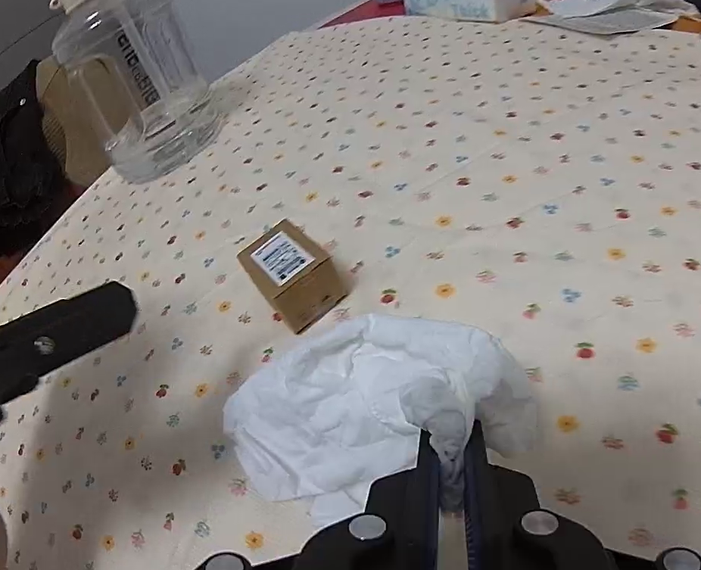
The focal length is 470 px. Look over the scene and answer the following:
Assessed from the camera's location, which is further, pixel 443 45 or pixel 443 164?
pixel 443 45

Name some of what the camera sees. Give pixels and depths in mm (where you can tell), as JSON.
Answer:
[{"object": "small brown cardboard box", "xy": [292, 273], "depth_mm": 200}, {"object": "crumpled white tissue", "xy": [368, 411], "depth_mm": 136}, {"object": "large clear water jug", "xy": [141, 76]}]

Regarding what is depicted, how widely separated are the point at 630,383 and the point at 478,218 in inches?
4.55

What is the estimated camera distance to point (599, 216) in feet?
0.678

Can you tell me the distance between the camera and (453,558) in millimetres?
127

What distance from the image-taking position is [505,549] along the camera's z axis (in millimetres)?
65

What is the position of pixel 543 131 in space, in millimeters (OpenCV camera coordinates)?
(119, -101, 267)

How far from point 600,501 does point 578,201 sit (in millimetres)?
154

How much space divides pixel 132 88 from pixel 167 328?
0.237 metres

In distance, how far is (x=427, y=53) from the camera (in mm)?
412

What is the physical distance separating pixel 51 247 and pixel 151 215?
14.6cm

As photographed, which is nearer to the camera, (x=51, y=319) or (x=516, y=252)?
(x=51, y=319)

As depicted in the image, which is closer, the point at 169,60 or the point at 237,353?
the point at 237,353

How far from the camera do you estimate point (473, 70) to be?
0.358 metres

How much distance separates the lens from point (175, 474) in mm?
184

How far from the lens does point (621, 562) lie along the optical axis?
0.059 m

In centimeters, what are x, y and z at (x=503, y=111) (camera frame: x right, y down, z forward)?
(10.3, -12.4, 29.9)

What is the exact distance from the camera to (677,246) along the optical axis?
178mm
